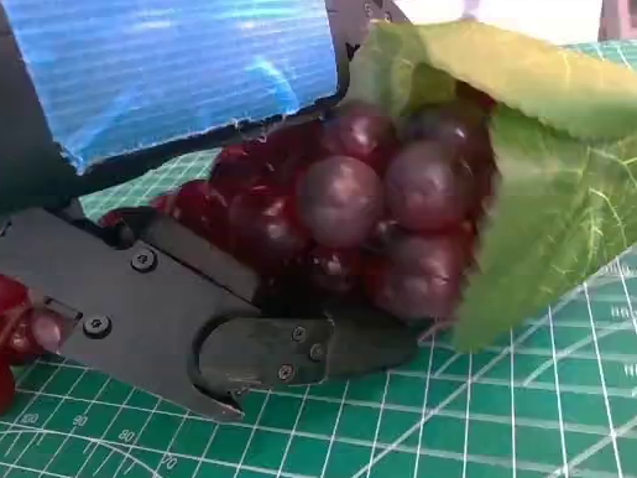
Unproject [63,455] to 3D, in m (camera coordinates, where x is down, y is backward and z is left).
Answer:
(0.055, -0.126, 0.065)

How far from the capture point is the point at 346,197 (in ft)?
0.31

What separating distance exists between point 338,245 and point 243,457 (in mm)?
57

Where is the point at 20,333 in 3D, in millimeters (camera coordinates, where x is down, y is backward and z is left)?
(27, -143, 86)

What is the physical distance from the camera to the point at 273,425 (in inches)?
4.73

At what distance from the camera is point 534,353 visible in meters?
0.12

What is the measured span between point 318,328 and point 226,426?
0.159 ft

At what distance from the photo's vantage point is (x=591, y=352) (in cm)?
11.6

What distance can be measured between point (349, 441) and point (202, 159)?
6.84 inches

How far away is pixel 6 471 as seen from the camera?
0.13 meters

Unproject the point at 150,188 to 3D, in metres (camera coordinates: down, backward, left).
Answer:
(-0.024, -0.235, 0.080)

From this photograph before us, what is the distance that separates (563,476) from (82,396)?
12.6cm

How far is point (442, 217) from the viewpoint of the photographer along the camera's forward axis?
92 millimetres

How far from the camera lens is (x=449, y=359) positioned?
12.4 centimetres

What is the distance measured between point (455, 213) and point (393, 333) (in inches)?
1.13

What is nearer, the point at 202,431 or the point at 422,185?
the point at 422,185

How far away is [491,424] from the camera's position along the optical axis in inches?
4.23

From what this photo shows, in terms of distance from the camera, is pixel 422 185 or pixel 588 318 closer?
pixel 422 185

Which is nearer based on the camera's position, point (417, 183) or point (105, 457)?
point (417, 183)

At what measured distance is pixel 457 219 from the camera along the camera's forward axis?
9.4 cm
